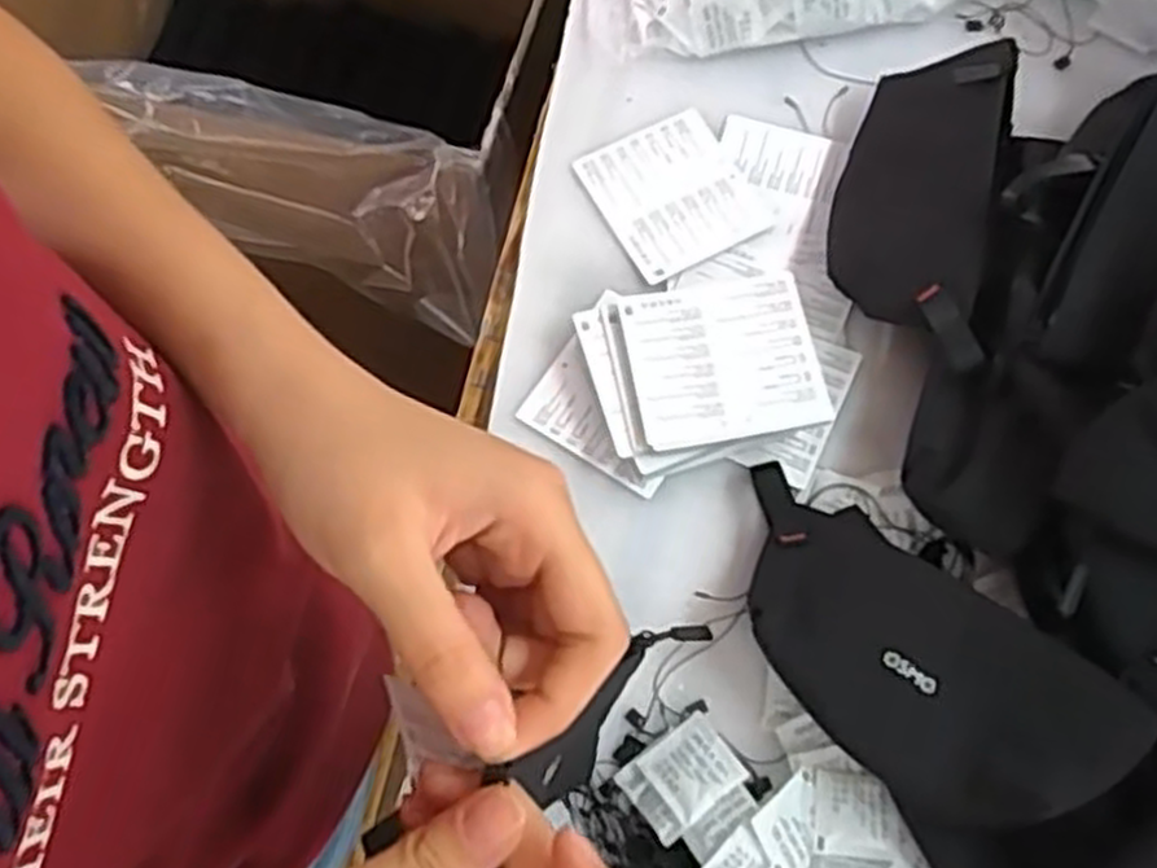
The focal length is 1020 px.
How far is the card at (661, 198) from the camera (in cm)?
63.1
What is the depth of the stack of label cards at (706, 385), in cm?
57.5
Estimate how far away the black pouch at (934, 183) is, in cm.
59.4
